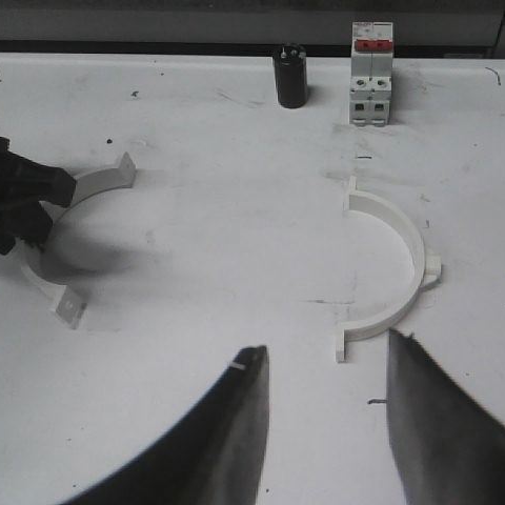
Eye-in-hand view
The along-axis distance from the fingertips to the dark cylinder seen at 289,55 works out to 38.6 centimeters.
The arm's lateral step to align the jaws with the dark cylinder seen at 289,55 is 3.3 centimeters to the left.
